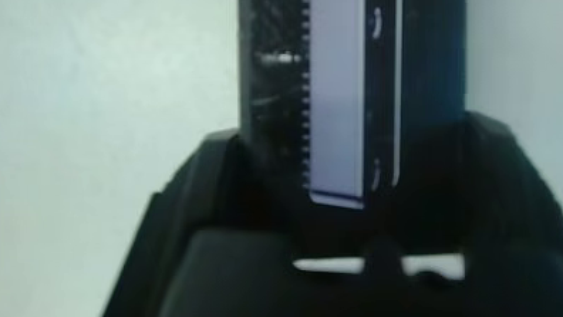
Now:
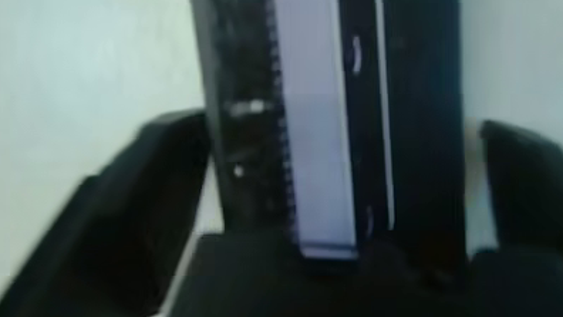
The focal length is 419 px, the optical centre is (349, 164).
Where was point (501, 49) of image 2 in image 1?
[501, 67]
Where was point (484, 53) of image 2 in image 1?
[490, 69]
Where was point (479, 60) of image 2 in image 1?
[487, 73]
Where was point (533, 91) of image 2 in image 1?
[522, 97]
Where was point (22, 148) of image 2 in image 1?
[181, 105]
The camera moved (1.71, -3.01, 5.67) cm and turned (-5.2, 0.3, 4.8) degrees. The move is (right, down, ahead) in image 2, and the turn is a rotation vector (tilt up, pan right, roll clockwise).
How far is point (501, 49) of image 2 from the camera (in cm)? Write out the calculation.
Match in image 1: (501, 67)
Lens distortion: small
Without the rotation = (501, 67) rotated by (5.2, -0.3, -4.8) degrees = (492, 13)
Shift in y = 13 - 49 = -36 px
Pixels from centre = 13 - 164 = -151 px
Depth = (focal length * move down - pixels from centre * move ahead) / shift = (419 * (-3.01) - (-151) * 5.67) / (-36) = (-1261.19 - (-856.17)) / (-36) = -405.02 / (-36) = 11.3 cm
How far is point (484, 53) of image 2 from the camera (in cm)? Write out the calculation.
Match in image 1: (490, 69)
Lens distortion: small
Without the rotation = (490, 69) rotated by (5.2, -0.3, -4.8) degrees = (481, 16)
Shift in y = 16 - 53 = -37 px
Pixels from centre = 16 - 164 = -148 px
Depth = (focal length * move down - pixels from centre * move ahead) / shift = (419 * (-3.01) - (-148) * 5.67) / (-37) = (-1261.19 - (-839.16)) / (-37) = -422.03 / (-37) = 11.4 cm
